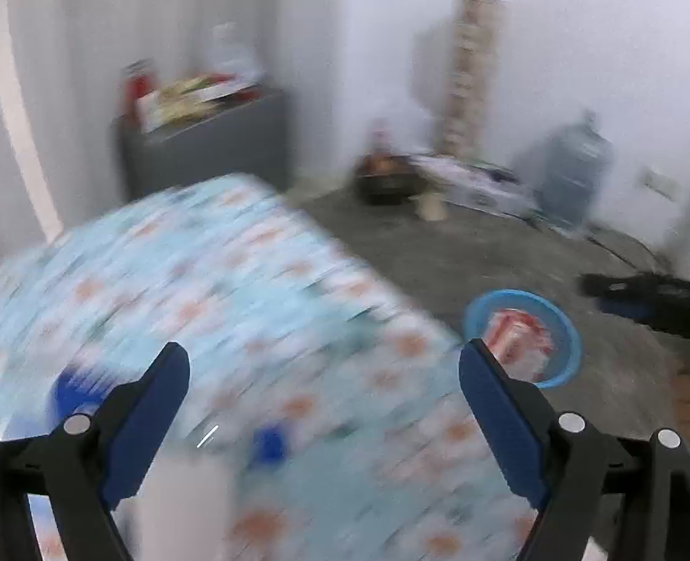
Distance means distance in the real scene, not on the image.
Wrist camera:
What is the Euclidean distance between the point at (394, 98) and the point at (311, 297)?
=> That's roughly 1.340 meters.
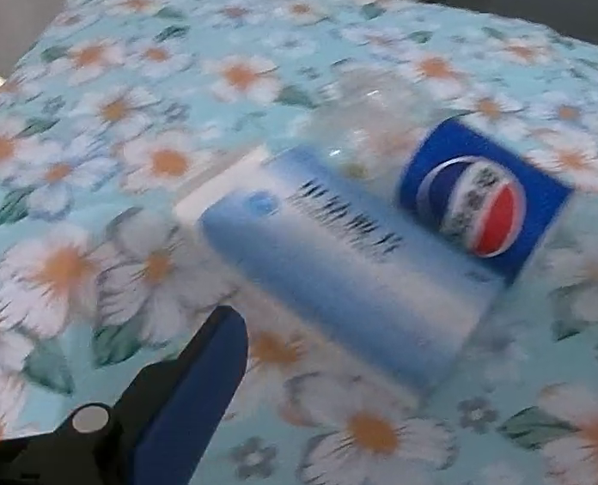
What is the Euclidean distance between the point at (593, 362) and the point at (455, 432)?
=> That's roughly 0.086 meters.
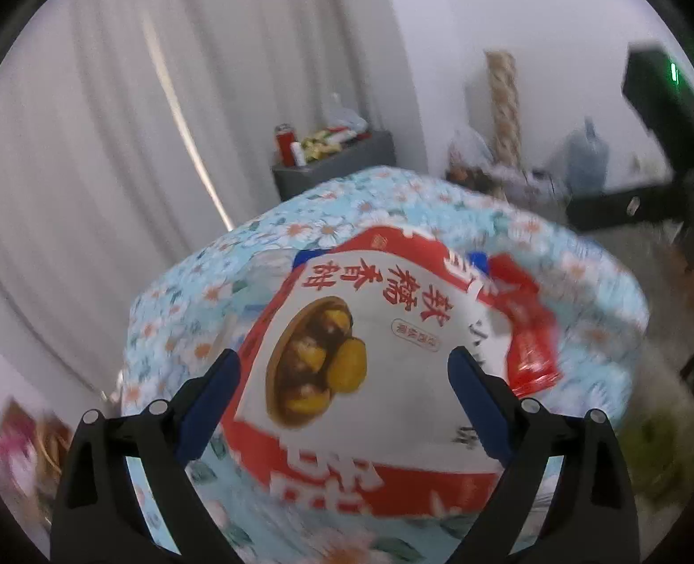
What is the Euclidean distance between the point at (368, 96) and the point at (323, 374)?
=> That's roughly 1.578 meters.
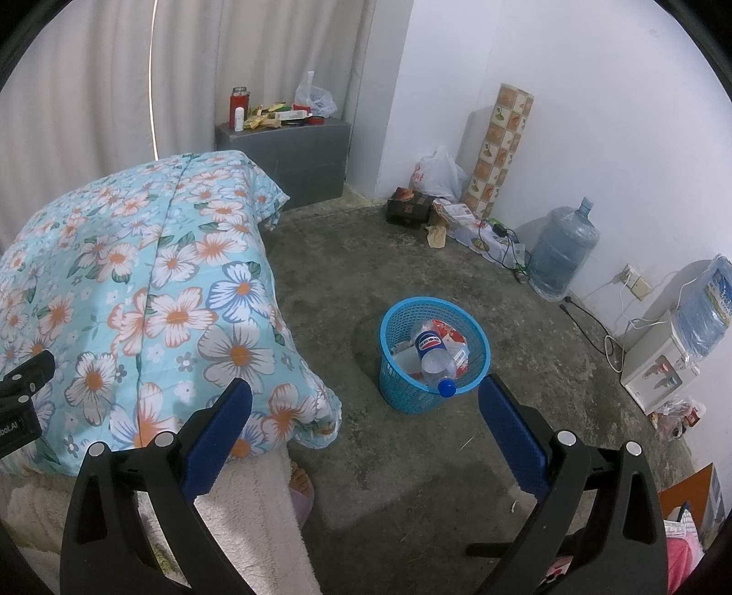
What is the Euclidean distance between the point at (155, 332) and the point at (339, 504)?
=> That's roughly 0.540 meters.
